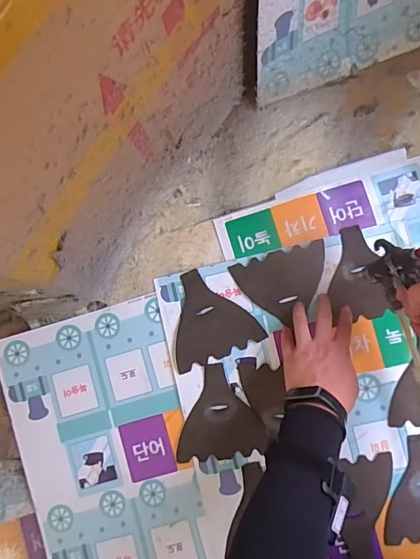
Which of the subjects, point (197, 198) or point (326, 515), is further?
point (197, 198)

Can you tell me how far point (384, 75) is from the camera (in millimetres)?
605

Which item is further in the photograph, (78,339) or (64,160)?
(78,339)

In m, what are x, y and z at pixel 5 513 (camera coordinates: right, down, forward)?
(-0.311, 0.355, 0.614)

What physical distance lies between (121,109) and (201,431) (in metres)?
0.43

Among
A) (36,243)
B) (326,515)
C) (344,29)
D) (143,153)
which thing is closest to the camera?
(326,515)

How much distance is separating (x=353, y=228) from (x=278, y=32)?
0.28 metres

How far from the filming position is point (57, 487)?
0.60 meters

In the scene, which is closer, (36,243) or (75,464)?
(36,243)

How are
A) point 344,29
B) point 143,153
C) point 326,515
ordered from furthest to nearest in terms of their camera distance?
point 344,29
point 143,153
point 326,515

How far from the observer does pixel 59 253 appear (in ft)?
1.46

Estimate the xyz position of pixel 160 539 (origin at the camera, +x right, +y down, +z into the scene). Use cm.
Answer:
(-7.1, 37.3, 57.9)

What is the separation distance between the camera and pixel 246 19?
0.51m

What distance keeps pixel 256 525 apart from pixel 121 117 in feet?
1.35

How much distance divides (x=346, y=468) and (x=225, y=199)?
41.8cm

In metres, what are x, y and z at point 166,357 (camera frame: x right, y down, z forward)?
(-0.064, 0.115, 0.595)

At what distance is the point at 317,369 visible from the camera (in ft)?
1.57

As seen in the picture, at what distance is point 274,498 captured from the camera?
37.0 cm

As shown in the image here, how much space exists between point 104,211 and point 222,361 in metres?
0.27

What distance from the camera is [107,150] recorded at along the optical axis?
42.9 centimetres

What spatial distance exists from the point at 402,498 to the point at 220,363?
300 mm

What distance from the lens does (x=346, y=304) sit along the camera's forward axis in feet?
1.89

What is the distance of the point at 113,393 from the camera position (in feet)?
1.98
